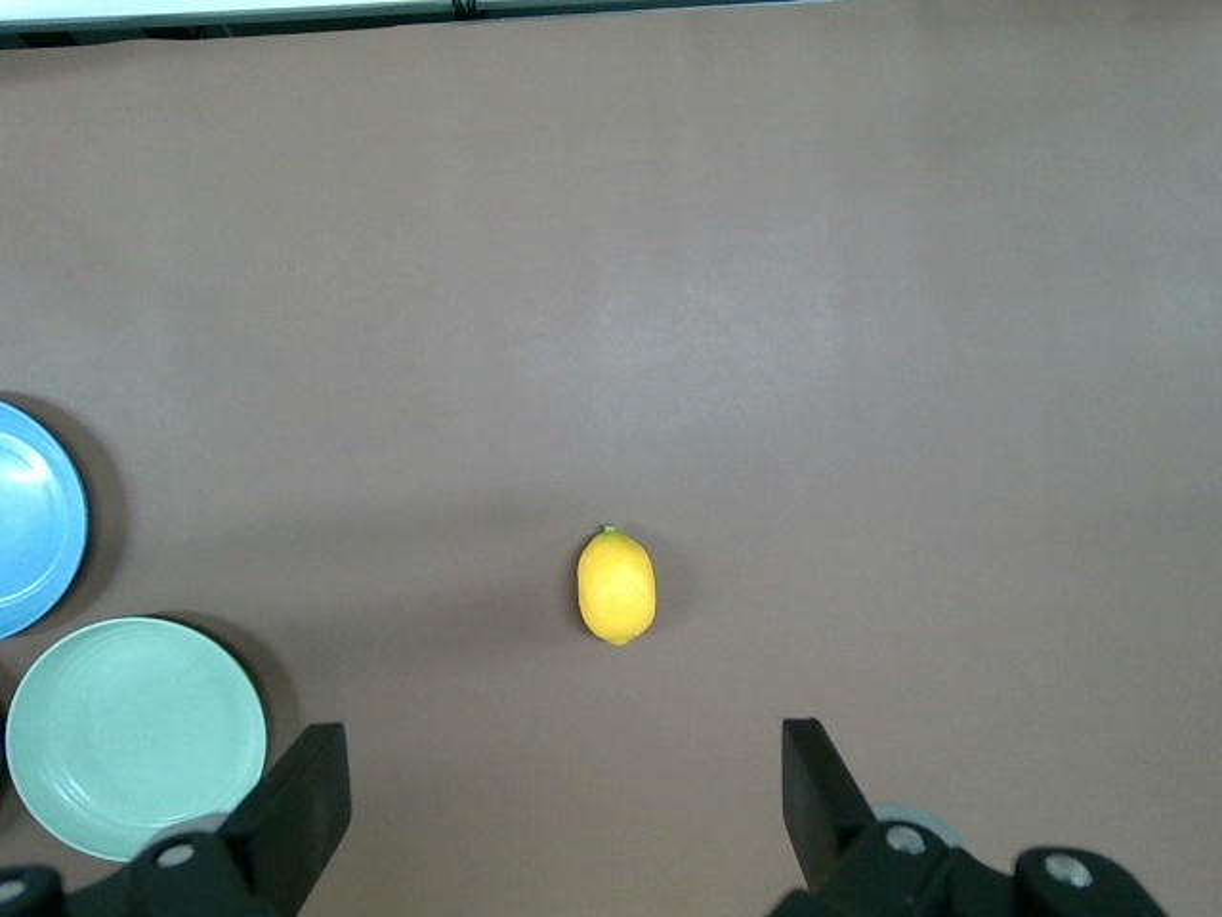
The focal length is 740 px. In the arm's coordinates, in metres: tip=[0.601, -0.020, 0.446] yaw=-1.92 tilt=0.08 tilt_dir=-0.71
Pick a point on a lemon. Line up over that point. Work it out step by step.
Lemon: at (617, 593)
Where the gripper would land: (583, 510)
Error right in the image ~ 0.026 m
Error up in the image ~ -0.056 m
Image right, in the arm's axes = (cos(yaw), sin(yaw)) = (cos(-1.92), sin(-1.92)) = (-0.342, -0.940)
Image up, in the arm's axes = (-sin(yaw), cos(yaw)) = (0.940, -0.342)
Move = error right * image right + error up * image up = 0.026 * (-0.342, -0.940) + (-0.056) * (0.940, -0.342) = (-0.062, -0.005) m
Goal = tip + move = (0.601, -0.020) + (-0.062, -0.005) = (0.539, -0.025) m
Distance to move = sqrt((-0.062)**2 + (-0.005)**2) = 0.062 m
Lined up before the move (within 0.02 m)? 0.062 >= 0.02, so no
